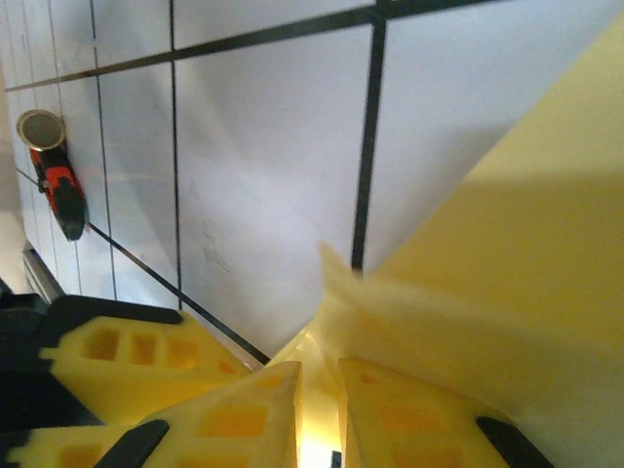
closer to camera (the spot at pixel (519, 370) vs the spot at pixel (332, 341)) = spot at pixel (519, 370)
camera-to-spot at pixel (302, 134) distance (cm) = 10.1
range to the spot at pixel (463, 114) (cm) = 7.0
